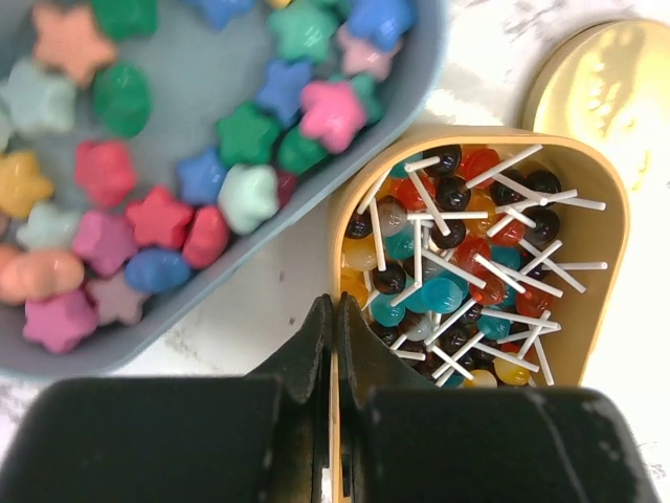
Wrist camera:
the point at (527, 305) z distance from camera: 17.2 centimetres.
nearest pick (the point at (429, 205), the point at (282, 333)): The point at (429, 205).
the point at (336, 106) range from camera: 13.3 centimetres.
